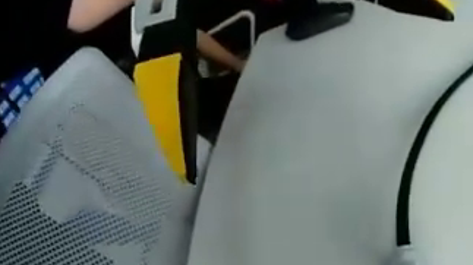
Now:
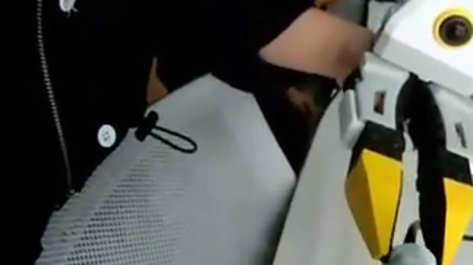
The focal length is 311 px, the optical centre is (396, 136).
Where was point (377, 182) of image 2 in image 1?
moved
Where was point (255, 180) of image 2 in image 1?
[152, 169]
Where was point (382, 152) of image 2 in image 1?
moved
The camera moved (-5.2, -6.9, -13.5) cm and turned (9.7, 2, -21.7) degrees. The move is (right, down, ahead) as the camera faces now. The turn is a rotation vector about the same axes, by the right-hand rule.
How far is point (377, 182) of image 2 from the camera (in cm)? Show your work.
In image 1: it moved, so can't triangulate
Estimated depth ≈ 14.1 cm
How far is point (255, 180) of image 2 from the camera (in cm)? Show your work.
In image 1: (152, 169)
Lens distortion: too large to triangulate
Estimated depth ≈ 32.6 cm
